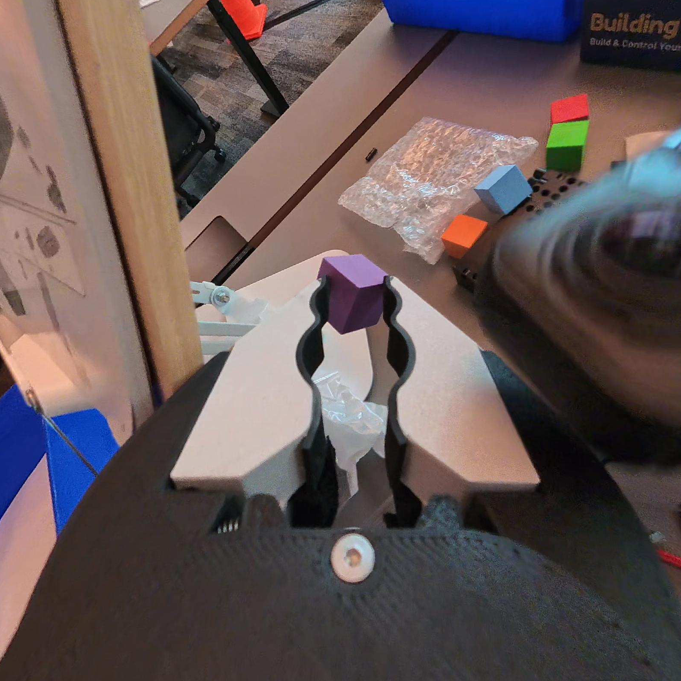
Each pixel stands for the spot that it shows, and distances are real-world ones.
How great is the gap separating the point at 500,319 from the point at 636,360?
21mm

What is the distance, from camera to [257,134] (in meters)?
1.974

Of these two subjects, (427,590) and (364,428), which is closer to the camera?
(427,590)

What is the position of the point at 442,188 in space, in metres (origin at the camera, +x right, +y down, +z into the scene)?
(0.084, -0.124, 0.267)

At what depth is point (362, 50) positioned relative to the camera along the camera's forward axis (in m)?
0.464

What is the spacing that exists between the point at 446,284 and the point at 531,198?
0.088m

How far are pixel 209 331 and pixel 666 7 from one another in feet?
1.265

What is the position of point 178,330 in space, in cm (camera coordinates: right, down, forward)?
(-4.0, -0.3, 8.8)

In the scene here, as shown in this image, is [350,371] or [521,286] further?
[350,371]

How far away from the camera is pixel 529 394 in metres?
0.080

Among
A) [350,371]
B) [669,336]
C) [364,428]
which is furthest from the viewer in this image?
[350,371]

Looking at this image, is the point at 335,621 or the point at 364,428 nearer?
the point at 335,621

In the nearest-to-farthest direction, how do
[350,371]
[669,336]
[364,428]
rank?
[669,336] < [364,428] < [350,371]

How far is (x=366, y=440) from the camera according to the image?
0.760 feet

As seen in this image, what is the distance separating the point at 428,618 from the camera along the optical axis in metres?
0.046

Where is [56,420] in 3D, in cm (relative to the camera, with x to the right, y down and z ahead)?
(-22.4, 6.1, 29.1)

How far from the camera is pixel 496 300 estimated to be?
0.062 m

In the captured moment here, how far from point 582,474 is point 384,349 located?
219 mm

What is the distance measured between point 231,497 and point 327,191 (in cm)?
38.0

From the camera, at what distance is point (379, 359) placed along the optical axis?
281 mm

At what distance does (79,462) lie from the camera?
27.8 cm

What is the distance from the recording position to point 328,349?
11.80 inches
